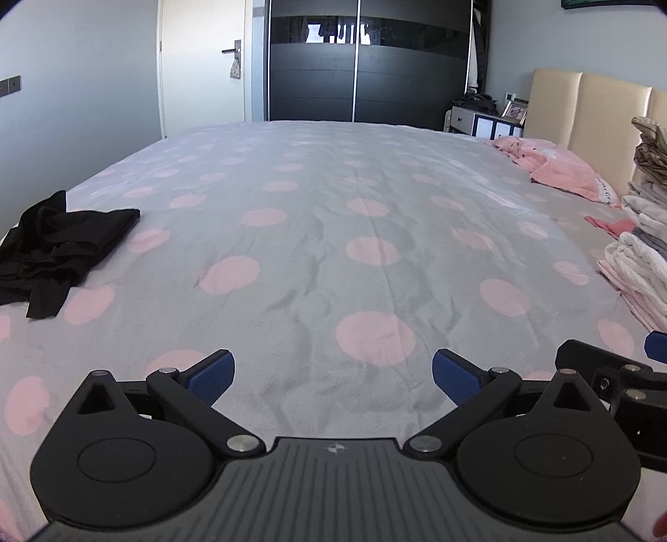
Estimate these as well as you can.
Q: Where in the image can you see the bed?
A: (375, 200)
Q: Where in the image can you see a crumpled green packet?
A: not in the image
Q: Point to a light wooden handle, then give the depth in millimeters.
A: not visible
